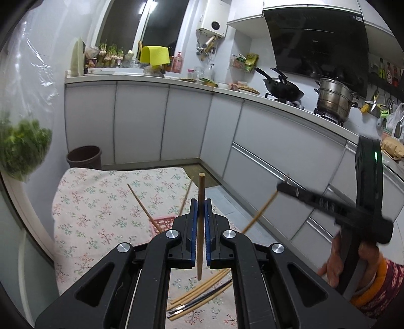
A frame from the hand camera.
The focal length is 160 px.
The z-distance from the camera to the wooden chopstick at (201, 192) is 5 inches.
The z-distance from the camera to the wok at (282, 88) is 35 inches.
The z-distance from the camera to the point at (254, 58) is 53 inches.
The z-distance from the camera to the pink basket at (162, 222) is 15 inches.
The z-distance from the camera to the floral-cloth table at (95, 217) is 16 inches.
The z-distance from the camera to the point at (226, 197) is 47 inches.
